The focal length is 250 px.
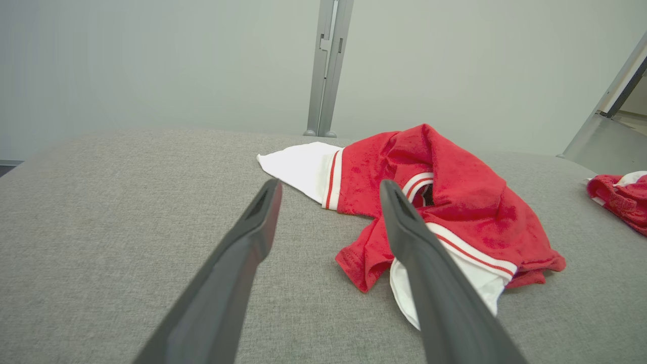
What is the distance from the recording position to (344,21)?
0.600 metres

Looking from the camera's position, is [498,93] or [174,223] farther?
[498,93]

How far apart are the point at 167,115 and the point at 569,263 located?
865mm

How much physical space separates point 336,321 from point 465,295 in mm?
149

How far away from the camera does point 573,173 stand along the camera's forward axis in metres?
0.487

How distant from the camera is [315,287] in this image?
200mm

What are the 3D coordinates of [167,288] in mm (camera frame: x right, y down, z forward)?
(-117, 87, 182)

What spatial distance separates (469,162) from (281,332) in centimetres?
22.1

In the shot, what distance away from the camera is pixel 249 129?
728mm

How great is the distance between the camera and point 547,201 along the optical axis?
362 millimetres

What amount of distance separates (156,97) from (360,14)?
1.863 ft

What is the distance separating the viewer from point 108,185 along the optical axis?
0.263m

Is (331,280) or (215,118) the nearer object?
(331,280)

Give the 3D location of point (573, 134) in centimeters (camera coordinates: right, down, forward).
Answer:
(93.2, -14.7, 88.0)

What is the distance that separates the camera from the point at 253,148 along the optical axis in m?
0.367

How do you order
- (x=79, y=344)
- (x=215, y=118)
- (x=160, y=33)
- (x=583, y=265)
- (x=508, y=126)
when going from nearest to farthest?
(x=79, y=344)
(x=583, y=265)
(x=160, y=33)
(x=215, y=118)
(x=508, y=126)

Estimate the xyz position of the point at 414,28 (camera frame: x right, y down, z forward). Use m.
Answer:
(0.235, -0.374, 0.625)

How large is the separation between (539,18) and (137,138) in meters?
0.980

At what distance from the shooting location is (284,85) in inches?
26.34

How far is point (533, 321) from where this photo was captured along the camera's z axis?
0.205 metres

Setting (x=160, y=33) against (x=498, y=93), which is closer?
(x=160, y=33)

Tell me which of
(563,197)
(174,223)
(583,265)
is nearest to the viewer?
(174,223)

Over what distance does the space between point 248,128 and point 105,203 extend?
0.514 m
